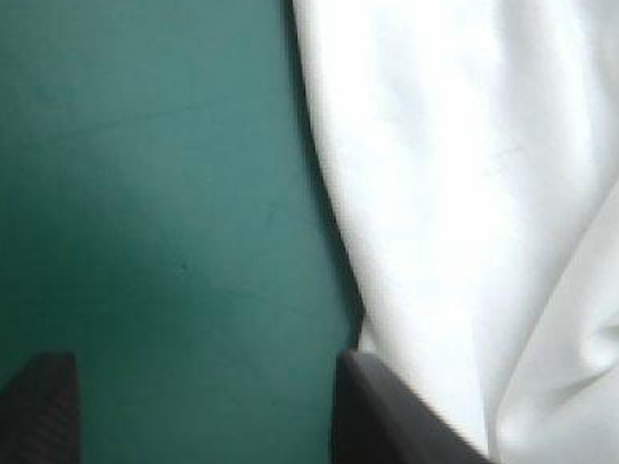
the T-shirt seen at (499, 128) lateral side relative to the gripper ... right
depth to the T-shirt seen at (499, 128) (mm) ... 257
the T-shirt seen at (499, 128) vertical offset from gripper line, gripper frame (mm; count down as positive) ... -3
